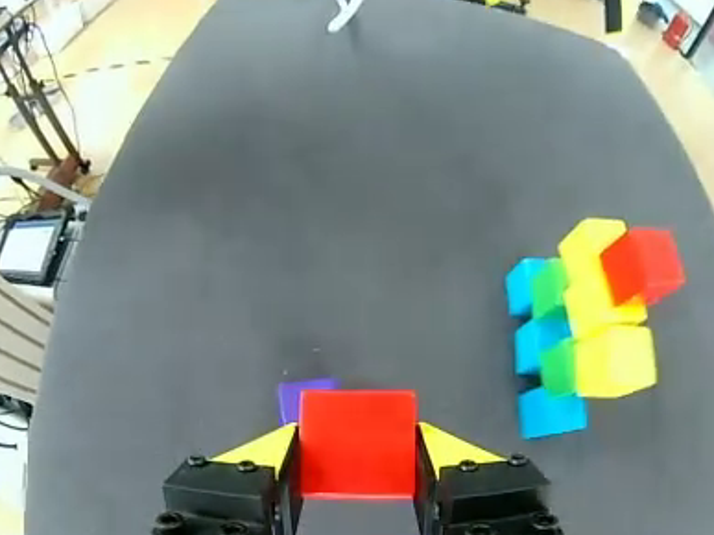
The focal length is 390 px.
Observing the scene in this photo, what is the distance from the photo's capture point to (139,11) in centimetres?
195.0

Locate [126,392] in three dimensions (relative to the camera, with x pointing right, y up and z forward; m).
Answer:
(-0.149, -0.078, 0.210)

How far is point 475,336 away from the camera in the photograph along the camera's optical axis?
0.24 m

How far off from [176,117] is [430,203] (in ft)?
0.82

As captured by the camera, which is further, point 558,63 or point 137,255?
point 558,63

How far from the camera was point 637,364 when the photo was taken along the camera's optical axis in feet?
0.49

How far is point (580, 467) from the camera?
0.20 metres

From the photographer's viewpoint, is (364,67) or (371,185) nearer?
(371,185)

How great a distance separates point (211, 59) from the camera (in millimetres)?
373

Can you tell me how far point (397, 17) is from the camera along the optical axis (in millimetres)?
441

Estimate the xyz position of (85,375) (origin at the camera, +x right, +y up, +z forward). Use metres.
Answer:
(-0.185, -0.070, 0.211)

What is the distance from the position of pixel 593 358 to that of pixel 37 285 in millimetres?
986

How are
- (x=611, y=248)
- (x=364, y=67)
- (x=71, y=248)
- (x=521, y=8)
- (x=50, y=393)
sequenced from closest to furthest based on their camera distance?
1. (x=611, y=248)
2. (x=50, y=393)
3. (x=364, y=67)
4. (x=71, y=248)
5. (x=521, y=8)

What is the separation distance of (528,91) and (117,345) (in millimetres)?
467

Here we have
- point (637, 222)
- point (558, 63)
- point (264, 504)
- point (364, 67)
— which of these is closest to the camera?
point (264, 504)

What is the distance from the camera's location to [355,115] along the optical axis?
0.34 metres

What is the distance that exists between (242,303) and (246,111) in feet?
0.62

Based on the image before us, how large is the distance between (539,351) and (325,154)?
21.9cm

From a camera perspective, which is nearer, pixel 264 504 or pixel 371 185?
pixel 264 504

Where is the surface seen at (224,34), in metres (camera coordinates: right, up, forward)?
(-0.166, 0.291, 0.402)

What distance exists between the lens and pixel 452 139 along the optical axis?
13.01 inches

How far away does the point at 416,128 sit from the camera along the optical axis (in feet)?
1.09

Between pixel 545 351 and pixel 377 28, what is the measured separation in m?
0.42
